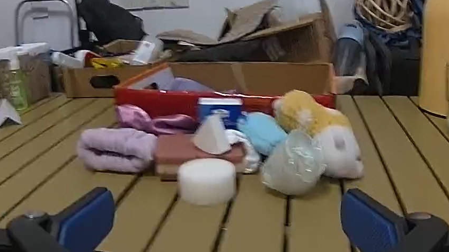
### Would you mind estimating how wide the lilac towel near (105, 149) is?
Options: 2.4 cm | 5.1 cm
5.1 cm

### How far away does the lilac towel near (105, 149) sit from the point where this was shot?
Options: 45.1 cm | 26.6 cm
45.1 cm

